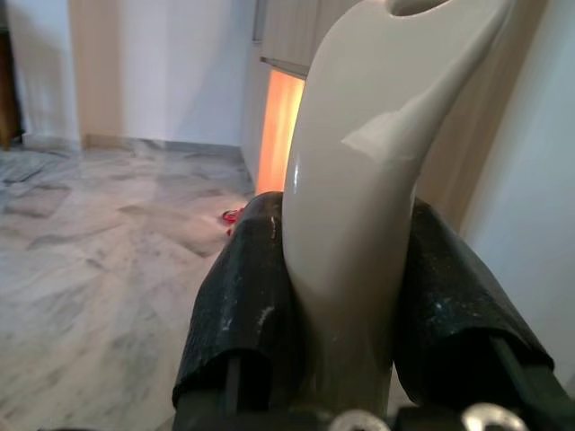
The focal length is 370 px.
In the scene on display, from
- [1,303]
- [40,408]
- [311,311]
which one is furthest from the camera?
[1,303]

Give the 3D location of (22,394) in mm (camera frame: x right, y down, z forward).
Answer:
(-617, 427, 842)

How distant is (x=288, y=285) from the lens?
63 mm

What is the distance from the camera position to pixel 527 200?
882mm

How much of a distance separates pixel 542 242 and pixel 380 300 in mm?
977

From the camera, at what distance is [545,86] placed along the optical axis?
856 millimetres

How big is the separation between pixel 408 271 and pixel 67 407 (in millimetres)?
1031

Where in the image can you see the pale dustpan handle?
(367, 180)

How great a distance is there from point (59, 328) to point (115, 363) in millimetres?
216

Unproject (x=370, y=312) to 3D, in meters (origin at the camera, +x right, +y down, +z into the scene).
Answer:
(0.014, 0.017, 0.061)

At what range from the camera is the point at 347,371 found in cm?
6.6

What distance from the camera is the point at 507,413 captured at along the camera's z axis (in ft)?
0.223

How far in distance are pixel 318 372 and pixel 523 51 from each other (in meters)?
1.058

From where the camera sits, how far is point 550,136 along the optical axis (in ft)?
2.747

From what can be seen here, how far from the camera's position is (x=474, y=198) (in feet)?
3.349

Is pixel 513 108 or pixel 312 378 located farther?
pixel 513 108

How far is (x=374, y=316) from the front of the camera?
61mm

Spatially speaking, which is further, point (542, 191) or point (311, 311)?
point (542, 191)
